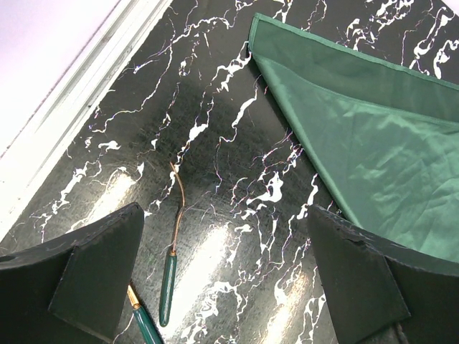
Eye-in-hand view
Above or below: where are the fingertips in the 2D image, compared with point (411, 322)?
above
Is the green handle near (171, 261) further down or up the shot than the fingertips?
down
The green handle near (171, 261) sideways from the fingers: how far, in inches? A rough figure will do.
3 in to the left
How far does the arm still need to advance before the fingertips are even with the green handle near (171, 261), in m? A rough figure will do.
0.05 m
